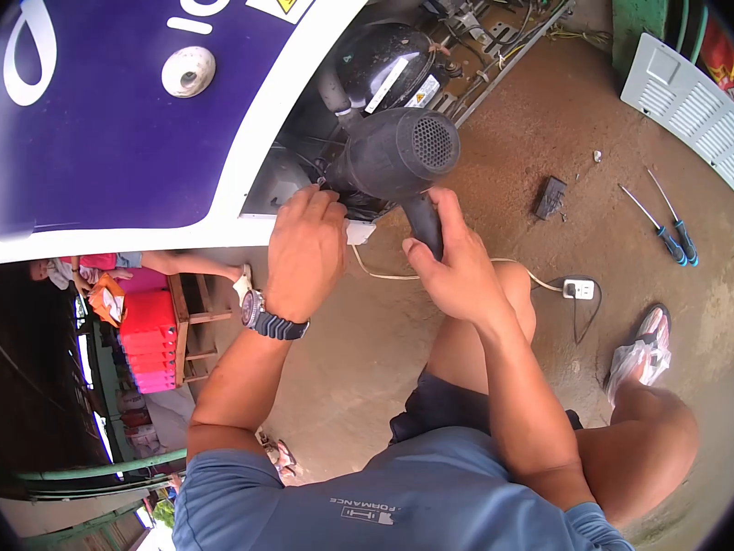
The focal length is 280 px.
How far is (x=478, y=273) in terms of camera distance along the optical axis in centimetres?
24.8

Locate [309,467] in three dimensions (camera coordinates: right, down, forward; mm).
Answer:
(-343, 1167, 1398)

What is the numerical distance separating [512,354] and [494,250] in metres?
0.446

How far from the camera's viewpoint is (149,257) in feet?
3.701

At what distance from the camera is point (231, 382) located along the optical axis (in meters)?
0.283

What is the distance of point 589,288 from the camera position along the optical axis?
19.63 inches

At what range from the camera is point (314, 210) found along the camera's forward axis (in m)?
0.298

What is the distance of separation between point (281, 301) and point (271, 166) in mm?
218

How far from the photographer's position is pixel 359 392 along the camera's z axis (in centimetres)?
101.6

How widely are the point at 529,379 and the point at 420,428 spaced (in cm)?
27.7

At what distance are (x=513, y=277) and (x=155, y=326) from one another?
1.782 m

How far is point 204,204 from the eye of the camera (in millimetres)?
239

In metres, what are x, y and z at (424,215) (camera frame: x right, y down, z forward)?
(0.056, -0.059, 0.272)

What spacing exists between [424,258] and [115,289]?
1.281 meters

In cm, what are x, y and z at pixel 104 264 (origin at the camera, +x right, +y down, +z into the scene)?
(-132.3, -4.9, 95.5)

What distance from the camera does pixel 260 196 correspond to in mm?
389

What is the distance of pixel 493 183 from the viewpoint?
615mm
